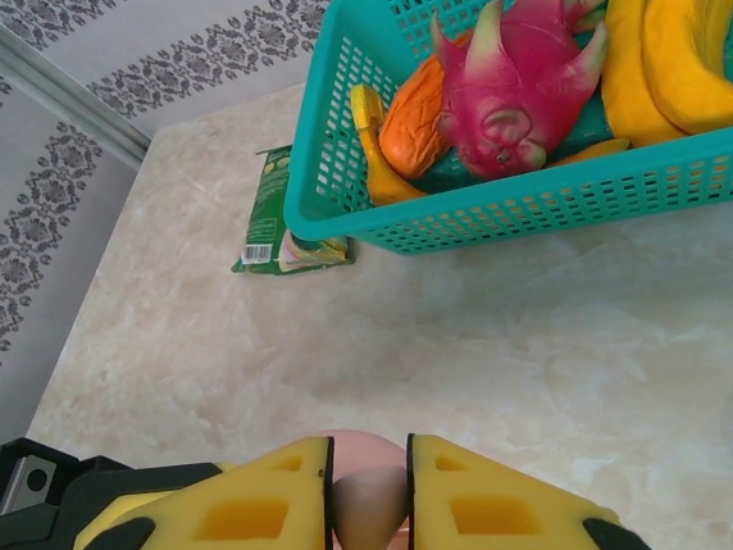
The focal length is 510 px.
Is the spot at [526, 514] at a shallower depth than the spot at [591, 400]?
Yes.
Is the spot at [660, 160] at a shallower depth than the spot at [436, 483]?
No.
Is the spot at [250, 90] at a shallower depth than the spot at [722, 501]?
No.
